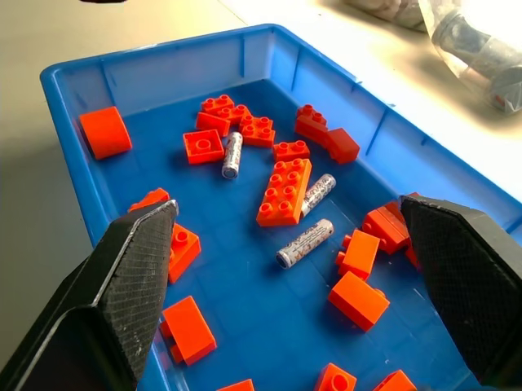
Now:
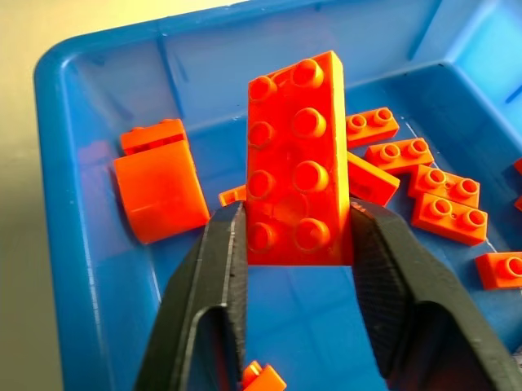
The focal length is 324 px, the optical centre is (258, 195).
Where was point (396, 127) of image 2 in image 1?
[232, 103]
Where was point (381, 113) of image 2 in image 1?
[222, 97]
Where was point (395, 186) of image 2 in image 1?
[225, 120]
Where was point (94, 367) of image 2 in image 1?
[76, 148]
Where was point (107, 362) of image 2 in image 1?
[81, 148]
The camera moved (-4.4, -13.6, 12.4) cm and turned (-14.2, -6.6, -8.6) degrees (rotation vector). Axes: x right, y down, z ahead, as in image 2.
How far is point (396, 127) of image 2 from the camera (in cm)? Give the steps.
In image 1: (232, 103)
Lens distortion: small
Without the rotation = (232, 103) rotated by (14.2, 6.6, 8.6) degrees = (291, 7)
Disparity in y = 7 - 127 = -120 px
Pixels from centre = 7 - 195 = -188 px
Depth = (focal length * move down - pixels from centre * move ahead) / disparity = (324 * (-13.6) - (-188) * 12.4) / (-120) = (-4406.4 - (-2331.2)) / (-120) = -2075.2 / (-120) = 17.3 cm
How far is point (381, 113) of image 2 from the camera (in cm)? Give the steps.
In image 1: (222, 97)
Lens distortion: small
Without the rotation = (222, 97) rotated by (14.2, 6.6, 8.6) degrees = (281, -1)
Disparity in y = -1 - 113 = -114 px
Pixels from centre = -1 - 195 = -196 px
Depth = (focal length * move down - pixels from centre * move ahead) / disparity = (324 * (-13.6) - (-196) * 12.4) / (-114) = (-4406.4 - (-2430.4)) / (-114) = -1976 / (-114) = 17.3 cm
